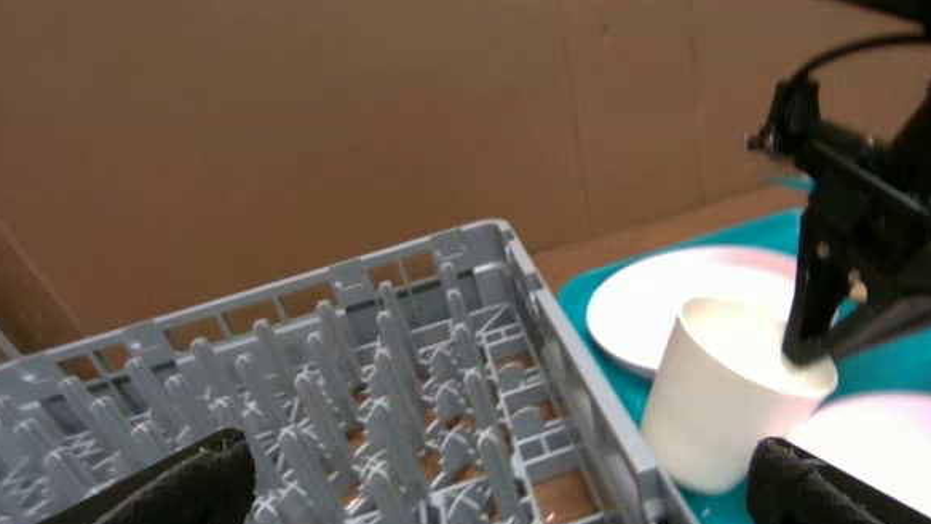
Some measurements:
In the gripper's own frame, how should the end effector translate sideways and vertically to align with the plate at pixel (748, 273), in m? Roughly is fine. The gripper should go 0.21m to the right and 0.12m down.
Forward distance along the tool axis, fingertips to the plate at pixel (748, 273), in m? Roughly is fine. Approx. 0.33m.
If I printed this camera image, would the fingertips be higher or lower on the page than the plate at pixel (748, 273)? The fingertips are lower in the camera image.
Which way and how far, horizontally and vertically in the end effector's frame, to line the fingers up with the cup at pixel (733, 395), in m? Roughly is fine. The in-plane displacement from the gripper axis to the cup at pixel (733, 395) amounts to 0.11m to the right and 0.08m down.
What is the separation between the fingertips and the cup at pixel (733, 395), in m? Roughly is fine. It's 0.18m.
